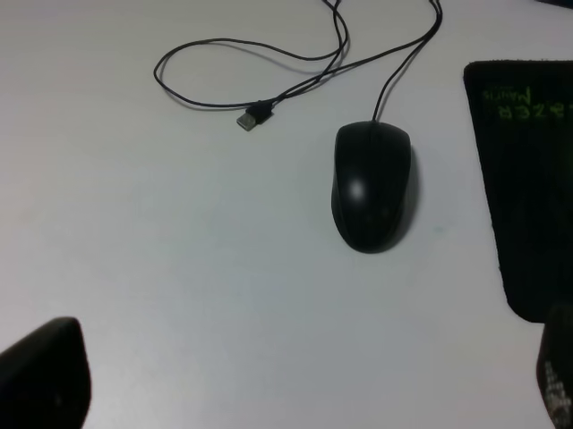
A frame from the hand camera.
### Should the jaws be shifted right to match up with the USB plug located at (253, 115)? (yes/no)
no

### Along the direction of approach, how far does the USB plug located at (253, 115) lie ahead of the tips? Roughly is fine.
35 cm

